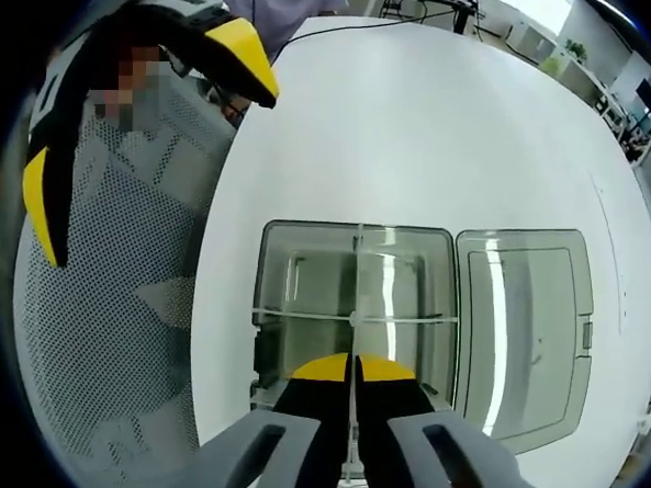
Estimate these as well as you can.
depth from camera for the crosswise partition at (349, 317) 162 millimeters
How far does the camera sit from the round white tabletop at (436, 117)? 225 millimeters
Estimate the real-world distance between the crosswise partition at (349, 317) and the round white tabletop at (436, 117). 243 millimeters
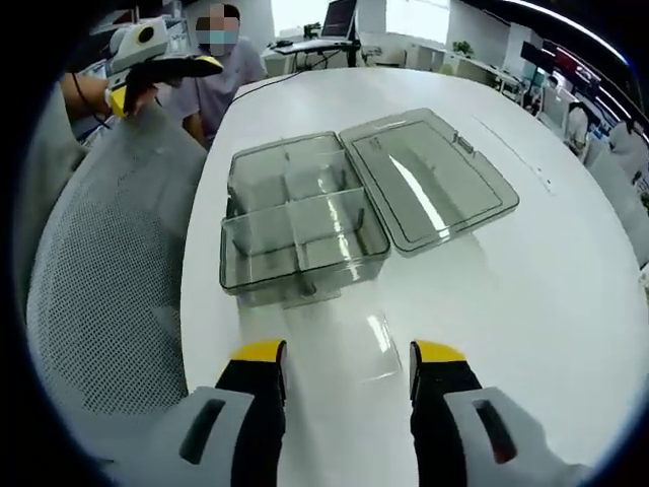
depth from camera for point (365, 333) 153 millimeters
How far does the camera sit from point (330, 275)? 139 millimeters
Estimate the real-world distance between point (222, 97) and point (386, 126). 894 millimeters
